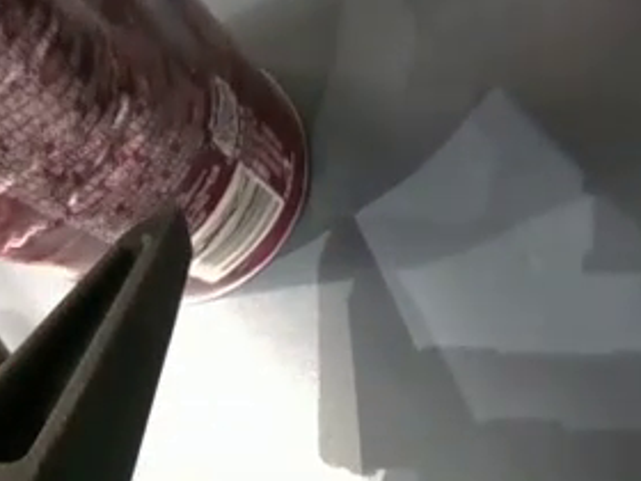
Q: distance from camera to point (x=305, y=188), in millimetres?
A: roughly 204 mm
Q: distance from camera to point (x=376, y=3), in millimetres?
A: roughly 215 mm
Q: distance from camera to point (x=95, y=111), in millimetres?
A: roughly 117 mm
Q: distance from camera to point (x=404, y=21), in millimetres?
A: roughly 212 mm
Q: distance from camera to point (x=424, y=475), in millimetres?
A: roughly 182 mm
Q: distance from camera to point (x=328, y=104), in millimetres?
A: roughly 211 mm
